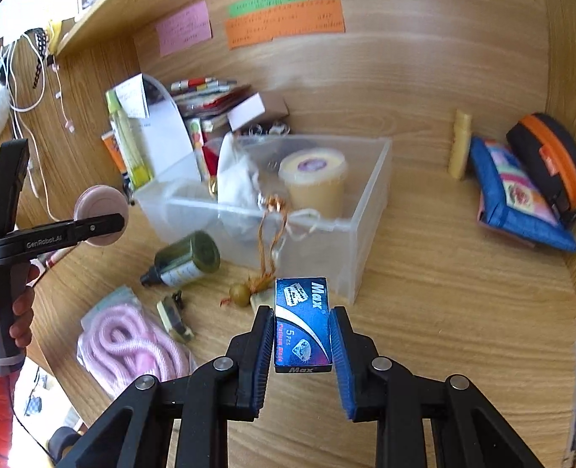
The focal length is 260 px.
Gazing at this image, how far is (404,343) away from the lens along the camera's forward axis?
16.3 centimetres

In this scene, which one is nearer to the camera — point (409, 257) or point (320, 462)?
point (320, 462)

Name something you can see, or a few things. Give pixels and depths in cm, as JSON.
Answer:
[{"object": "small blue blade box", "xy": [302, 324], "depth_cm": 11.1}, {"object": "bag", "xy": [129, 350], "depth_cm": 16.3}]

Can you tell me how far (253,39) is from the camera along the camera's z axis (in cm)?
35.2

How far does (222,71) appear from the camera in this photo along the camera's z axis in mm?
413

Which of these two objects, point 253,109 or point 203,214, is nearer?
point 203,214

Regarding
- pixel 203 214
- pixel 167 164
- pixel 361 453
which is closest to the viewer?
pixel 361 453

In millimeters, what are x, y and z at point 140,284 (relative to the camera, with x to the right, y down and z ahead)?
(-169, 54, 257)

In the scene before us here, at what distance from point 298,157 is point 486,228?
0.755 feet

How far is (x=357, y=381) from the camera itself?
66mm

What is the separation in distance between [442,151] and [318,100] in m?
0.216

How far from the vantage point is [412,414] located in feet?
0.157

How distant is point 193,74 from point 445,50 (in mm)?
457

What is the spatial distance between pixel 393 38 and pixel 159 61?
475 mm

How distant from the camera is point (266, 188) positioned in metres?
0.232

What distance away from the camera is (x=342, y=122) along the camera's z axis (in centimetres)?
39.4

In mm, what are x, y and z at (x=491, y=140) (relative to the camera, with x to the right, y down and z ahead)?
(284, -139, 266)

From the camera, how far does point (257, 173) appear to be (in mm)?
230
